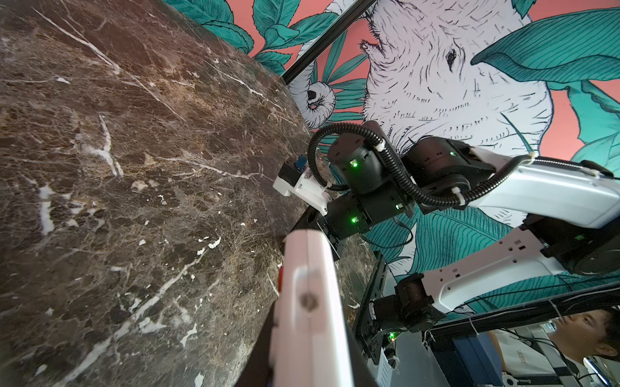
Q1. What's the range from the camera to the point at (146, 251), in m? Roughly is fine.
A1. The range from the camera to the point at (146, 251) is 0.21m.

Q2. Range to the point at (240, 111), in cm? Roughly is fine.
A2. Relative to the camera, the point at (240, 111) sits at a depth of 47cm.

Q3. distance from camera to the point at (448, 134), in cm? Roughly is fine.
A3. The point at (448, 134) sits 67cm from the camera.

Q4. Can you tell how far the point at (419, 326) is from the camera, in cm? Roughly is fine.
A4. In this image, the depth of the point at (419, 326) is roughly 43cm.

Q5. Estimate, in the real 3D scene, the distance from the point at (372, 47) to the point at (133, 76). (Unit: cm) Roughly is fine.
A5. In the real scene, the point at (372, 47) and the point at (133, 76) are separated by 73cm, point to point.

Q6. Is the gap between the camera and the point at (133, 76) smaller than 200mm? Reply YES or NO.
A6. NO

